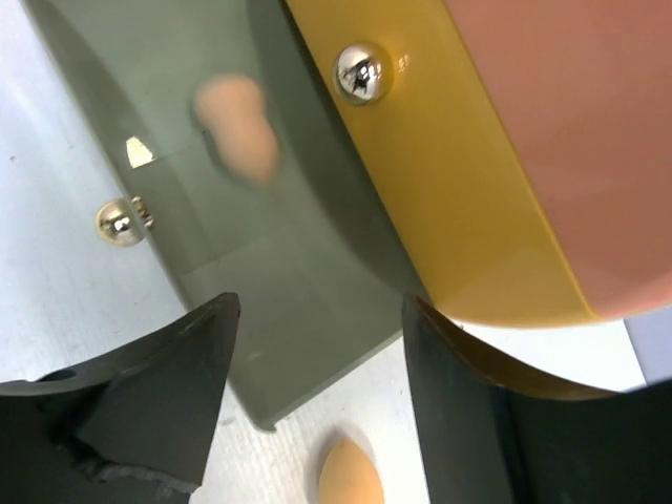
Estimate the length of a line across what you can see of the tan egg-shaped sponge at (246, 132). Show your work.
Actual size: about 6.4 cm
Edges: (214, 78), (272, 176)
Apparent size = sqrt((272 - 214)^2 + (176 - 78)^2) = 114 px
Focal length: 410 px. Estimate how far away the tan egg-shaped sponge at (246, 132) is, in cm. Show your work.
Depth = focal length * actual size / apparent size = 410 * 6.4 / 114 = 23.0 cm
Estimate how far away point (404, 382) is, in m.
0.291
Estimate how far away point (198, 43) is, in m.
0.223
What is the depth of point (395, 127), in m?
0.159
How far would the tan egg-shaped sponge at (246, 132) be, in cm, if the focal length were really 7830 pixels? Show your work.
Depth = focal length * actual size / apparent size = 7830 * 6.4 / 114 = 439.6 cm
